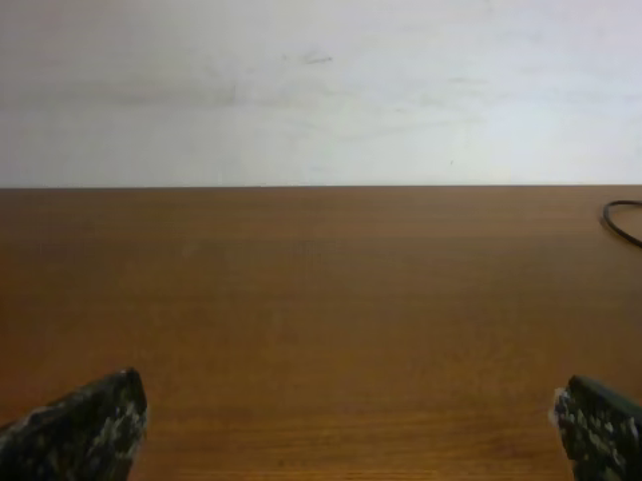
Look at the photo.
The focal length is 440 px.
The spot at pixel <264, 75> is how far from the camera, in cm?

Close to 56.6cm.

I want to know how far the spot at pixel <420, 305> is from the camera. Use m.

The depth is 0.388m.

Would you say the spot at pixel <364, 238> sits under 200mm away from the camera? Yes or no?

no

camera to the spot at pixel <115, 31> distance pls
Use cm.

It's 55.6cm away.

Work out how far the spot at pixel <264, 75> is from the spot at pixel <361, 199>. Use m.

It's about 0.204m.

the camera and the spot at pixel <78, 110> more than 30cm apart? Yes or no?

yes

